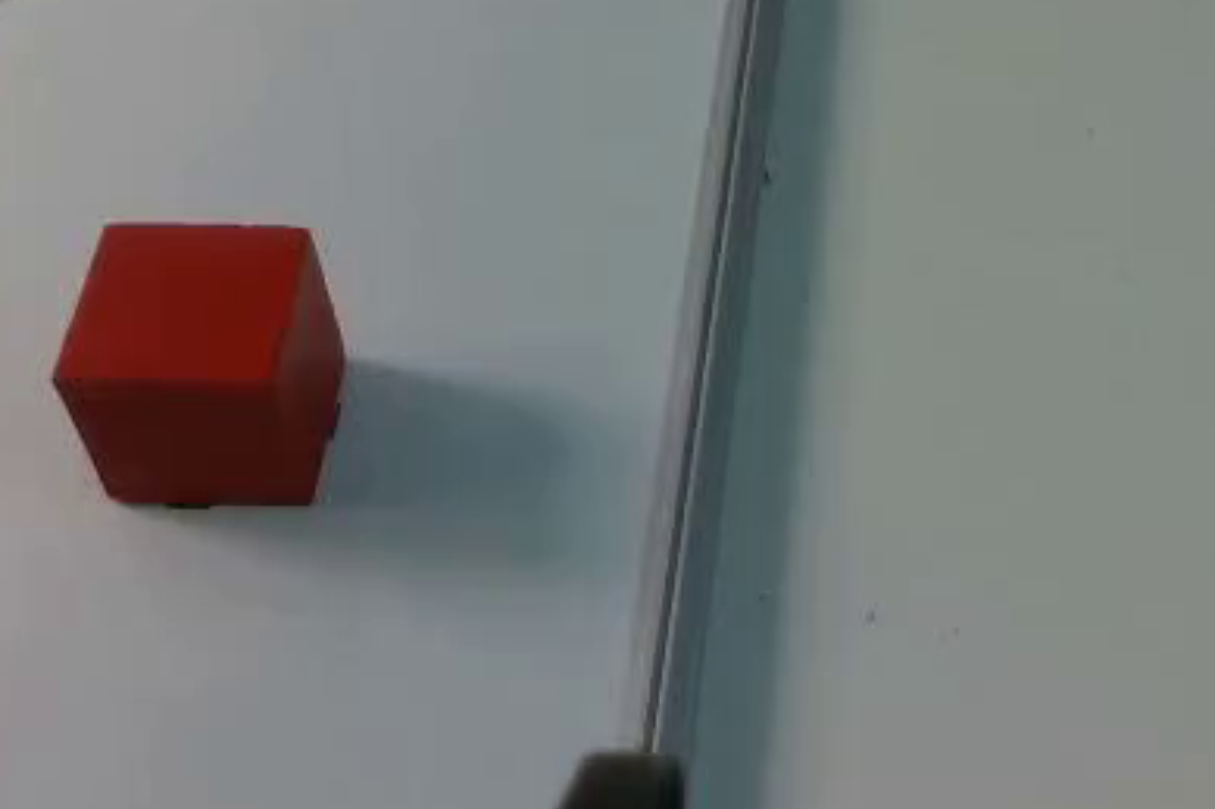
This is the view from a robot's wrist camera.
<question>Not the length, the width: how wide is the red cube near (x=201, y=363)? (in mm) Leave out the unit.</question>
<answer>72</answer>
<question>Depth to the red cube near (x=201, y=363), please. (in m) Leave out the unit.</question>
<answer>0.43</answer>
